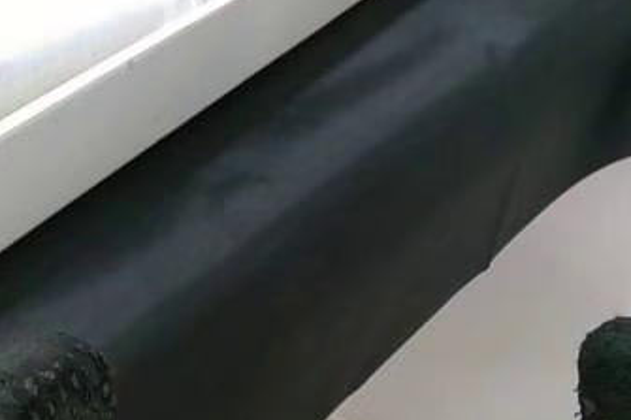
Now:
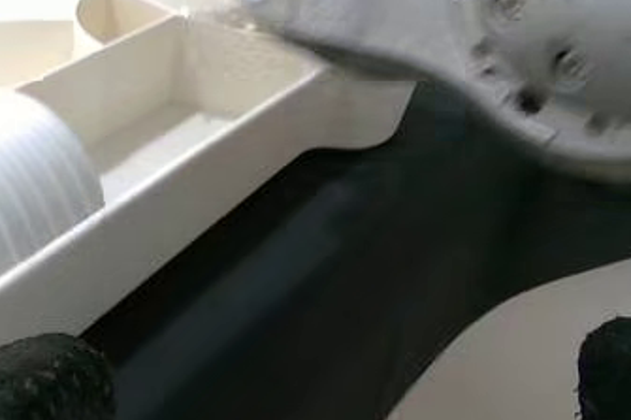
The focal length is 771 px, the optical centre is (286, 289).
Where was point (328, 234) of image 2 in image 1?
[417, 57]
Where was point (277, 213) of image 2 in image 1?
[372, 37]
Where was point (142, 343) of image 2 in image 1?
[246, 133]
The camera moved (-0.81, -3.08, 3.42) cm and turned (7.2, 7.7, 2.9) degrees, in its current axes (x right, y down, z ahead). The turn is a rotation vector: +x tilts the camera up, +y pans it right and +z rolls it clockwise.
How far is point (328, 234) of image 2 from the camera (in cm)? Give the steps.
In image 1: (417, 57)
Lens distortion: small
Corrected for the turn = (417, 57) rotated by (-7.2, -7.7, -2.9) degrees = (301, 158)
Parallax in y = 158 − 234 = -76 px
Pixels from centre = 158 − 289 = -131 px
Depth = (focal length × move down − pixels from centre × move ahead) ÷ parallax = (771 × (-3.08) − (-131) × 3.42) ÷ (-76) = (-2374.68 − (-448.02)) ÷ (-76) = -1926.66 ÷ (-76) = 25.4 cm
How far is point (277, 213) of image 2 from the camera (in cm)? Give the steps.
In image 1: (372, 37)
Lens distortion: small
Corrected for the turn = (372, 37) rotated by (-7.2, -7.7, -2.9) degrees = (257, 140)
Parallax in y = 140 − 213 = -73 px
Pixels from centre = 140 − 289 = -149 px
Depth = (focal length × move down − pixels from centre × move ahead) ÷ parallax = (771 × (-3.08) − (-149) × 3.42) ÷ (-73) = (-2374.68 − (-509.58)) ÷ (-73) = -1865.1 ÷ (-73) = 25.5 cm
